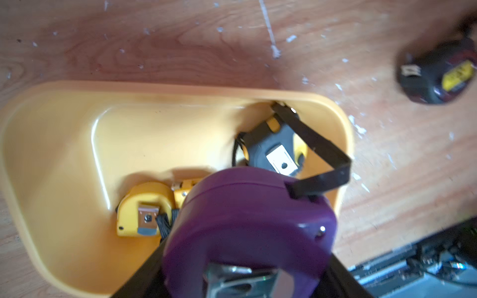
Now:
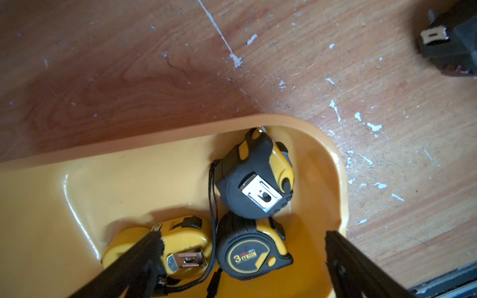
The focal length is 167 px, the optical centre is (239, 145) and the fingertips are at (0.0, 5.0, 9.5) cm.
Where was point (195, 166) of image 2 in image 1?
[223, 133]
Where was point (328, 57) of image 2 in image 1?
[341, 68]
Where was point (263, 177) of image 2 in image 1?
[287, 149]
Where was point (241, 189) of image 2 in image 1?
[266, 156]
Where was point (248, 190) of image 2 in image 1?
[271, 158]
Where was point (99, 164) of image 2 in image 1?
[134, 114]
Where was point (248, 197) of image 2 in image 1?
[270, 163]
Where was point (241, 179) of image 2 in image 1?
[269, 147]
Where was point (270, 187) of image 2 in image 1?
[290, 158]
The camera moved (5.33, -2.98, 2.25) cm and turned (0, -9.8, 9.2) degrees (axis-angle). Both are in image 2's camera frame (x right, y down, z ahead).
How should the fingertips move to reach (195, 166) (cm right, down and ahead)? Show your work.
In image 1: (223, 133)
Lens distortion: small
Corrected for the turn = (223, 133) rotated by (0, 9.8, -9.2) degrees = (250, 133)
Disparity in x = 250 - 195 = 55 px
Pixels from centre = 250 - 239 = 11 px
Depth = (focal length × move right - pixels from centre × move ahead) / disparity = (167 × 5.33 - 11 × 2.25) / 55 = (890.11 - 24.75) / 55 = 865.36 / 55 = 15.7 cm
Right of the camera ≈ -4.2 cm
Down from the camera ≈ 1.8 cm
From the fingertips = (right, down, depth) - fingertips = (-4.2, 1.8, 15.7) - (0.0, 5.0, 9.5) = (-4.2, -3.2, 6.2) cm
Between the fingers? no
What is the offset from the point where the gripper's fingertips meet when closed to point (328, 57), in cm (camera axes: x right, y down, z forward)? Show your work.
In image 1: (341, 68)
Lens distortion: small
Corrected for the turn = (341, 68) rotated by (0, 9.8, -9.2) degrees = (369, 39)
Disparity in x = 369 - 328 = 41 px
Pixels from centre = 369 - 239 = 130 px
Depth = (focal length × move right - pixels from centre × move ahead) / disparity = (167 × 5.33 - 130 × 2.25) / 41 = (890.11 - 292.5) / 41 = 597.61 / 41 = 14.6 cm
Right of the camera ≈ 7.8 cm
Down from the camera ≈ -7.2 cm
From the fingertips = (right, down, depth) - fingertips = (7.8, -7.2, 14.6) - (0.0, 5.0, 9.5) = (7.8, -12.2, 5.1) cm
Between the fingers? no
